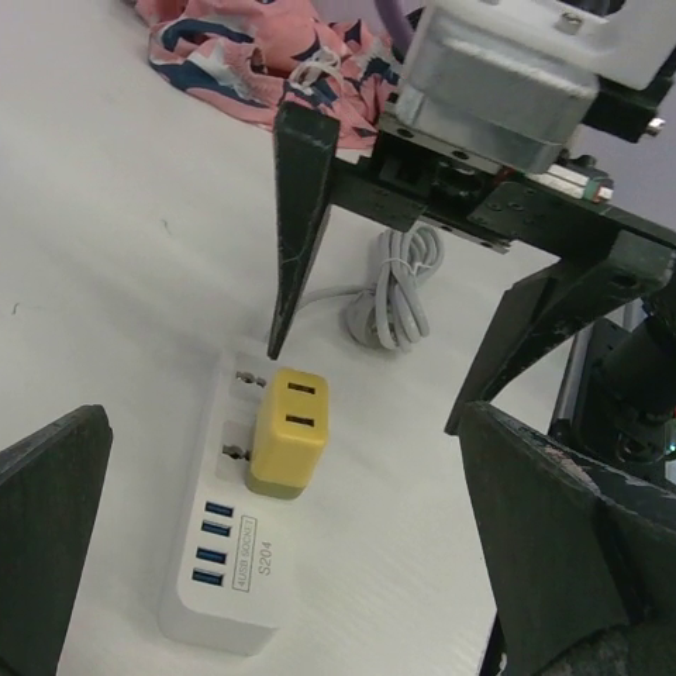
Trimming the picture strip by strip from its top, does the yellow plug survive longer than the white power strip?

No.

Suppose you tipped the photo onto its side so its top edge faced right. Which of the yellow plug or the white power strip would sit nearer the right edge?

The yellow plug.

